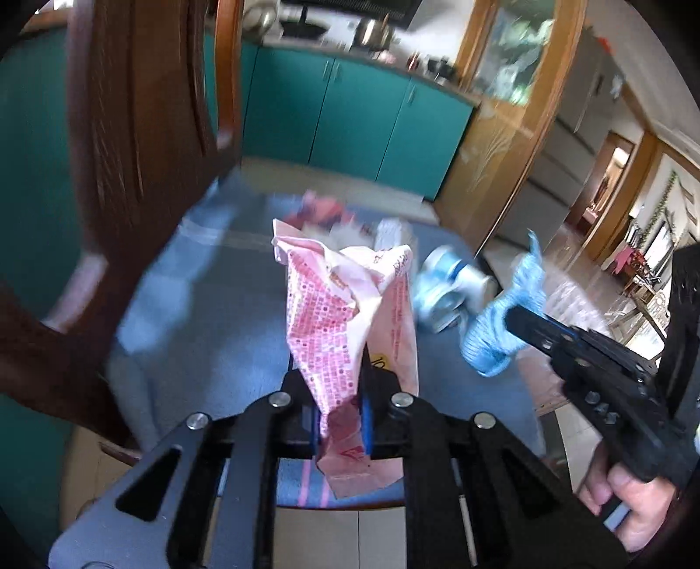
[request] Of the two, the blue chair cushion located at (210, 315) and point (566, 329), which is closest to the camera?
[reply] point (566, 329)
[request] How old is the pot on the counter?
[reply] Can't tell from the photo
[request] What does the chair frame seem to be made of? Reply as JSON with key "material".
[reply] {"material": "wood"}
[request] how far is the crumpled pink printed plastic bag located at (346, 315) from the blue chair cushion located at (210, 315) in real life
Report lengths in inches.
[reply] 7.0
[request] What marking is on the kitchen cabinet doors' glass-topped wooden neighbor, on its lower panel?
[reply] A pale, branching plant-like design
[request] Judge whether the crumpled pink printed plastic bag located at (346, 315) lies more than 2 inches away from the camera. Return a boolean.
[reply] True
